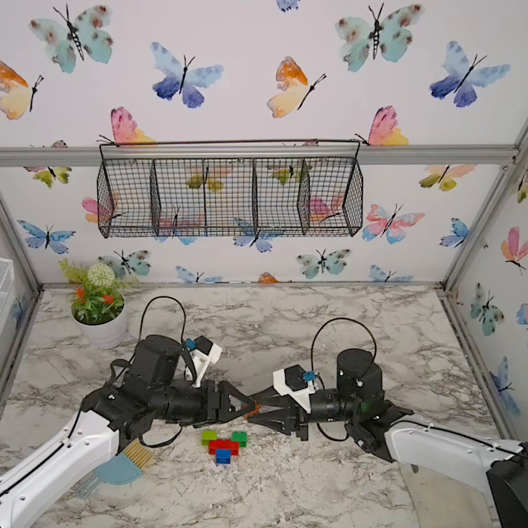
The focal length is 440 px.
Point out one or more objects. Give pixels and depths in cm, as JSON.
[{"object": "black wire basket", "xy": [241, 187], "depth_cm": 99.1}, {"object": "green artificial plant", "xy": [97, 297], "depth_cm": 99.3}]
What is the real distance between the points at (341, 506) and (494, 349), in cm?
61.2
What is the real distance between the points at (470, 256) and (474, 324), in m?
0.183
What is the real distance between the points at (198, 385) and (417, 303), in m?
0.773
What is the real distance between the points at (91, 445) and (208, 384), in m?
0.211
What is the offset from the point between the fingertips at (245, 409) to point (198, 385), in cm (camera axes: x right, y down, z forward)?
-7.8, -4.6, -4.7
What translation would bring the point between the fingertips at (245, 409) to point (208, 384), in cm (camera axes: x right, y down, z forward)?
-6.2, -5.3, -7.6
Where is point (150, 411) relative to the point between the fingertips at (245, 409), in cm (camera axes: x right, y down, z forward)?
-14.1, -2.3, -14.0
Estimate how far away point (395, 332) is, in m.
1.134
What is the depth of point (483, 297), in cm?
113.2
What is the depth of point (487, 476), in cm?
47.0
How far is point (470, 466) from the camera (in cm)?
51.5
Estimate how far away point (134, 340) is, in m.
1.114
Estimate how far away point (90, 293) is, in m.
0.979
